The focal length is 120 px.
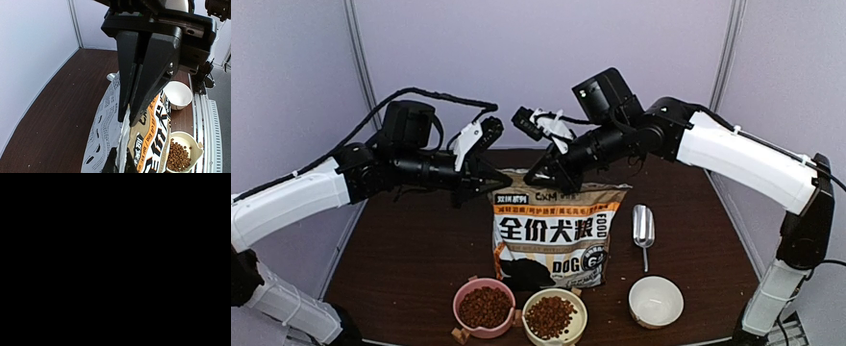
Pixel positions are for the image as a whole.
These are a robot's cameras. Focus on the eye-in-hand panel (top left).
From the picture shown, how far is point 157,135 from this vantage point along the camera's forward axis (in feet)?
0.529

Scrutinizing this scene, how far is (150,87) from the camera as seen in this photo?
0.278ft

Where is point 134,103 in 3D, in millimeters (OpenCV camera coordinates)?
(12, 11, 93)

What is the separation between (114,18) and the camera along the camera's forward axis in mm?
96

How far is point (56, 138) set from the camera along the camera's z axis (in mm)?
378

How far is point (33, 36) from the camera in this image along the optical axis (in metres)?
0.451

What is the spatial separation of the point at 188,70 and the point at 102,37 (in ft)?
2.415

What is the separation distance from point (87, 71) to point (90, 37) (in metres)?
0.309

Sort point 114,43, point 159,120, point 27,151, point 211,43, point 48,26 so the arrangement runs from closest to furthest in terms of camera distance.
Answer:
point 211,43 → point 159,120 → point 27,151 → point 48,26 → point 114,43

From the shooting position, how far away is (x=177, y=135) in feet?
1.066

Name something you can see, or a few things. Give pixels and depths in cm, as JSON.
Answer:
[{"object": "white bowl", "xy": [177, 94], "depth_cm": 44.7}]

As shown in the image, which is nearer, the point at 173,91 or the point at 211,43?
the point at 211,43

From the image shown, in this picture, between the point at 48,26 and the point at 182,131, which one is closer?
the point at 182,131

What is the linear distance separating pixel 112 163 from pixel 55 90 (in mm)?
561

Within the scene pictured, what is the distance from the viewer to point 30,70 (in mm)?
481

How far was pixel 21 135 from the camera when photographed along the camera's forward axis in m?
0.377

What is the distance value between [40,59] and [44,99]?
0.215 m

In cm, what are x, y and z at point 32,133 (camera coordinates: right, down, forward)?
(-34.7, 17.6, 38.6)
